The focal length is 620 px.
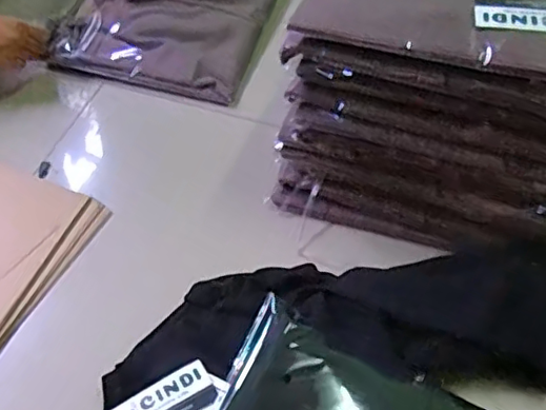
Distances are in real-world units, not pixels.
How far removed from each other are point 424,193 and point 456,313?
13.3cm

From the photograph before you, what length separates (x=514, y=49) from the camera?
500mm

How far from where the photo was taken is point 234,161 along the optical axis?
739 mm

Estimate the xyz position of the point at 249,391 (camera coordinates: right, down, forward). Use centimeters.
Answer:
(-1.9, 15.1, 50.0)

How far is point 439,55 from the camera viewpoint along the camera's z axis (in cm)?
51.2

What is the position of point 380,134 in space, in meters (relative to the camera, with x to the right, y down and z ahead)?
(0.101, -0.067, 0.597)

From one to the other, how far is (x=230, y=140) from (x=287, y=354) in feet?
1.042

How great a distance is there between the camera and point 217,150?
0.747 m

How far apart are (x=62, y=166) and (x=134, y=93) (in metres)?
0.131

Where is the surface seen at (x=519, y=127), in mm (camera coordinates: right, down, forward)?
(208, -66, 543)

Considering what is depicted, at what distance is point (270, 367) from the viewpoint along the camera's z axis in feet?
1.673

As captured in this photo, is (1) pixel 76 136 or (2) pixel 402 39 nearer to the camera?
(2) pixel 402 39

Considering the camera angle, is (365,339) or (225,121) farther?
(225,121)

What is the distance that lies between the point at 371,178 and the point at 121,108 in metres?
0.326

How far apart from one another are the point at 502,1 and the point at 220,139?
353 millimetres

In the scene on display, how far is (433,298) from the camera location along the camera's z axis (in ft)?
1.923

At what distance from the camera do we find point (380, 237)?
684 mm

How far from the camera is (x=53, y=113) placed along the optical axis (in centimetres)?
75.9

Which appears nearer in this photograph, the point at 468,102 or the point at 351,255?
the point at 468,102

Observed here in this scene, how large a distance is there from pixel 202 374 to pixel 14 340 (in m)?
0.190

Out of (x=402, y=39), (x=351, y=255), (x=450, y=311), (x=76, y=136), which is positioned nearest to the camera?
(x=402, y=39)

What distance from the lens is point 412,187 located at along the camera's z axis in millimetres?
638

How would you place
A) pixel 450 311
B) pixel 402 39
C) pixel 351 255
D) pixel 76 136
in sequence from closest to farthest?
pixel 402 39 < pixel 450 311 < pixel 351 255 < pixel 76 136
